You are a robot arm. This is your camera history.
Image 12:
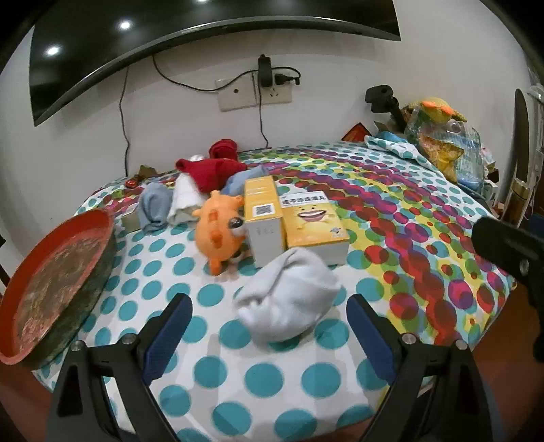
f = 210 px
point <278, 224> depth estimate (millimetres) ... 162
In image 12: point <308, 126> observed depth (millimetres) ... 471
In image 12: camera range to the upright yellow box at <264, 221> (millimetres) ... 159
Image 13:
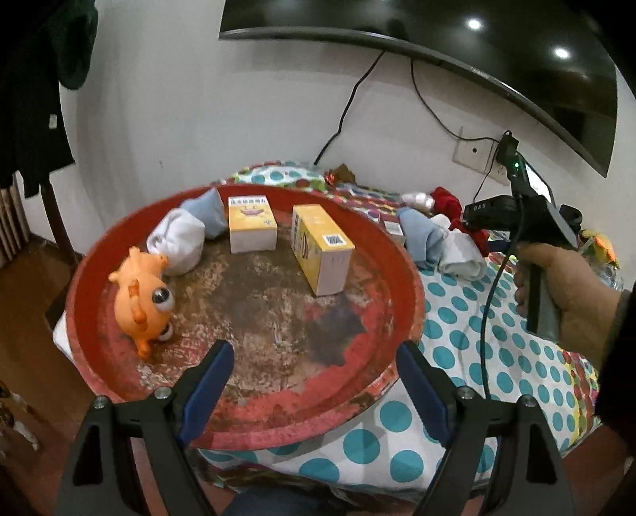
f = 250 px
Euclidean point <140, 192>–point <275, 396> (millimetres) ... 796
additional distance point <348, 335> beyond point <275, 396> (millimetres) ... 49
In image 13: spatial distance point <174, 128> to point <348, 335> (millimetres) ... 655
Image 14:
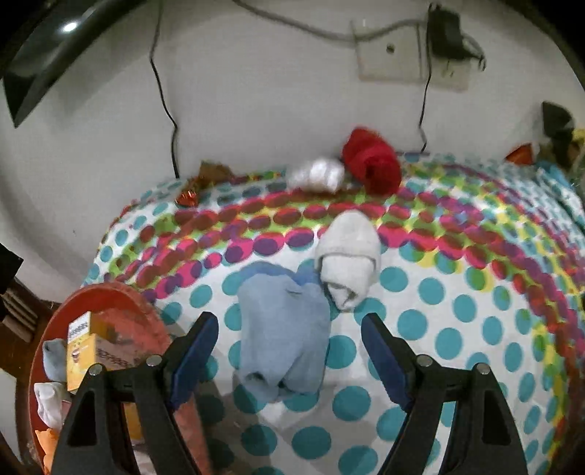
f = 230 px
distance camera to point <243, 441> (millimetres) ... 108
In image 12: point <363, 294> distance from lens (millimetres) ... 147
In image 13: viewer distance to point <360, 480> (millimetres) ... 108
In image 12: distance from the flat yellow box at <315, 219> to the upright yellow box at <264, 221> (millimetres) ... 50
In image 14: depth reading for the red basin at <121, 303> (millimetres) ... 185
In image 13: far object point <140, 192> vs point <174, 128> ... point <140, 192>
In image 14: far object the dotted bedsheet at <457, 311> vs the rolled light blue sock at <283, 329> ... dotted bedsheet
